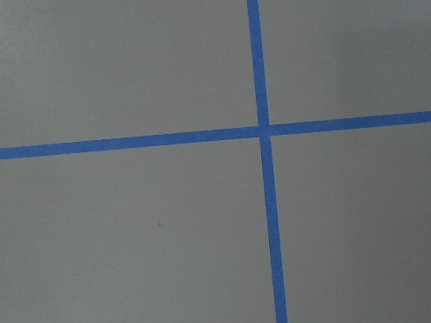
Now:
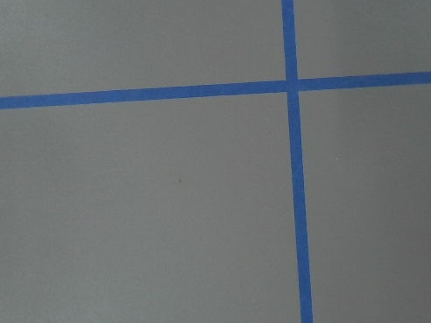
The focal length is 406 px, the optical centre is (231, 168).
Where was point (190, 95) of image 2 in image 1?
[167, 143]
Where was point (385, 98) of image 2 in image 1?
[352, 140]
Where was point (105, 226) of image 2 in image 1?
[89, 270]
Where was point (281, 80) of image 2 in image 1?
[253, 126]
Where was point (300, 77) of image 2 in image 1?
[271, 123]
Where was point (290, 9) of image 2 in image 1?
[260, 59]
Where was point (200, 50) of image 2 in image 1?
[176, 100]
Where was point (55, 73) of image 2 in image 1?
[39, 125]
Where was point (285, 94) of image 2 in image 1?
[257, 139]
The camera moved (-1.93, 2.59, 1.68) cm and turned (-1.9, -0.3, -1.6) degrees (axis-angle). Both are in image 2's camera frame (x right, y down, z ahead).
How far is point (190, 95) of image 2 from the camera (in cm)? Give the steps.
Same point in image 1: (167, 143)
Lens distortion: small
With the camera's turn undone = (167, 143) rotated by (1.9, 0.3, 1.6) degrees = (170, 128)
Shift in y = 128 − 95 = 33 px
Pixels from centre = 128 − 168 = -40 px
Depth = (focal length × move down − pixels from centre × move ahead) / shift = (406 × 2.59 − (-40) × 1.68) / 33 = (1051.54 − (-67.2)) / 33 = 1118.74 / 33 = 33.9 cm
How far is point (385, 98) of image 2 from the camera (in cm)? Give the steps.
Same point in image 1: (352, 140)
Lens distortion: small
With the camera's turn undone = (352, 140) rotated by (1.9, 0.3, 1.6) degrees = (356, 130)
Shift in y = 130 − 98 = 32 px
Pixels from centre = 130 − 168 = -38 px
Depth = (focal length × move down − pixels from centre × move ahead) / shift = (406 × 2.59 − (-38) × 1.68) / 32 = (1051.54 − (-63.84)) / 32 = 1115.38 / 32 = 34.9 cm
